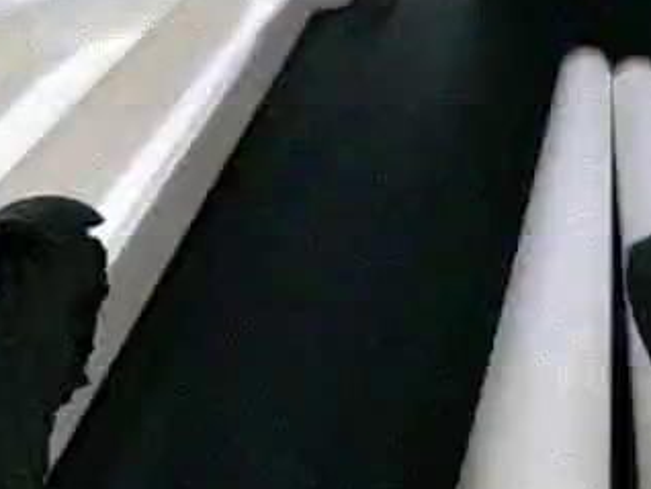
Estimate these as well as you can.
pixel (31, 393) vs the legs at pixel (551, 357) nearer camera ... pixel (31, 393)
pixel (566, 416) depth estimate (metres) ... 0.187
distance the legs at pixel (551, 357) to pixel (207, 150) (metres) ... 0.161
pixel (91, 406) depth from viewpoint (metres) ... 0.235
